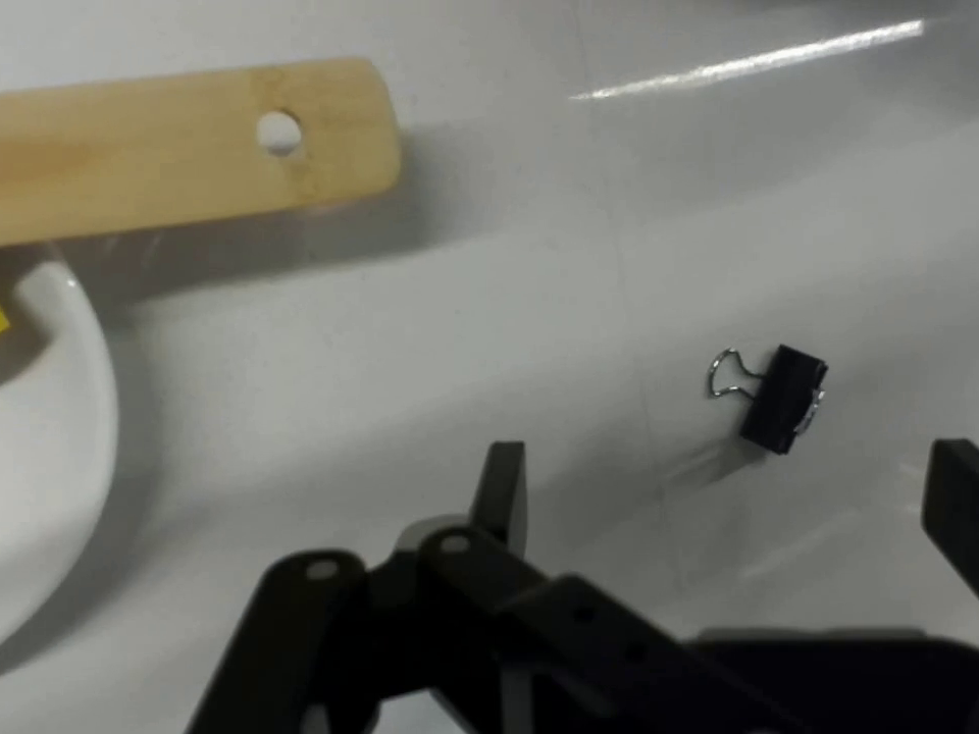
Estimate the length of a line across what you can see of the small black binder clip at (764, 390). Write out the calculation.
Real size ~ 3.7 cm
Edge pixels: (710, 366), (815, 414)
Size in pixels = sqrt((815 - 710)**2 + (414 - 366)**2) = 115 px
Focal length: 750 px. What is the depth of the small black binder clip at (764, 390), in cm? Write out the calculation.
Depth = focal length * real size / size in pixels = 750 * 3.7 / 115 = 24.1 cm
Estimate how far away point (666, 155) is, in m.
0.201
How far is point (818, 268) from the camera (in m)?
0.238
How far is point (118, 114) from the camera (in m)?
0.119
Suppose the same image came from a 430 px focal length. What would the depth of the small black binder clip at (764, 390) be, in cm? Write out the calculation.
Depth = focal length * real size / size in pixels = 430 * 3.7 / 115 = 13.8 cm
